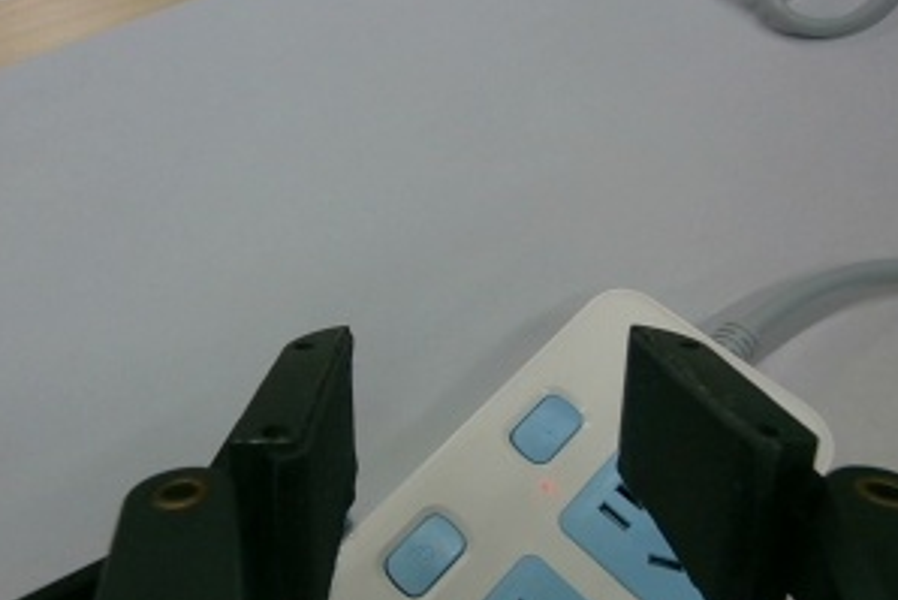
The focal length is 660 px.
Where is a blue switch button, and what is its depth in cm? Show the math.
Pixel: (426, 553)
Opposite edges: (397, 583), (453, 528)
Apparent size = √((453 − 397)² + (583 − 528)²) = 78 px
Real size ≈ 1.7 cm
Distance from the camera = focal length × real size ÷ apparent size = 660 × 1.7 ÷ 78 = 14.4 cm
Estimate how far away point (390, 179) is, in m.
0.248
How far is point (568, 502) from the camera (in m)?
0.152
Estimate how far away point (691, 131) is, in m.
0.264
